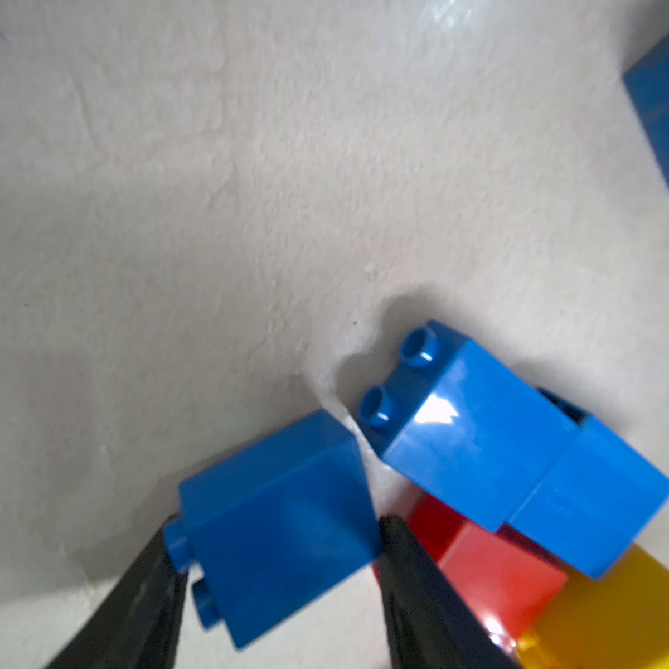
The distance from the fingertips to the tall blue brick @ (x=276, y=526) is 18 millimeters.
